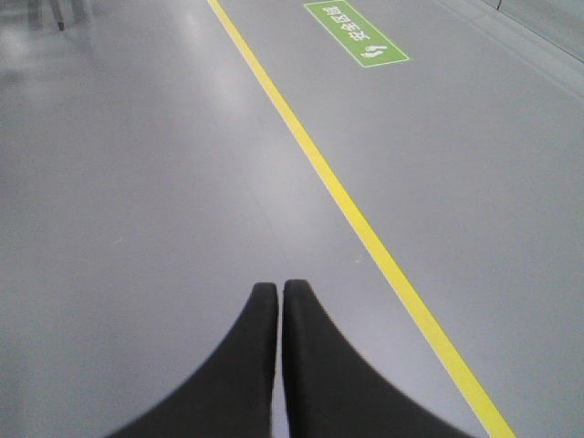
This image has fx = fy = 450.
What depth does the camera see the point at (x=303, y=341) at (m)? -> ~0.10m
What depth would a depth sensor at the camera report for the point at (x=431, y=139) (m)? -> ~1.79m
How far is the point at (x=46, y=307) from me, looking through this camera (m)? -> ~1.20m
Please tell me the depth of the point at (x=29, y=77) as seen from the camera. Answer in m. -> ~1.99m
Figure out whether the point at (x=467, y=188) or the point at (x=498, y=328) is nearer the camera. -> the point at (x=498, y=328)
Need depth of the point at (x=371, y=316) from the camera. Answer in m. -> ~1.21m
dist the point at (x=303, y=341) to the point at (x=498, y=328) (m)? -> ~1.28m
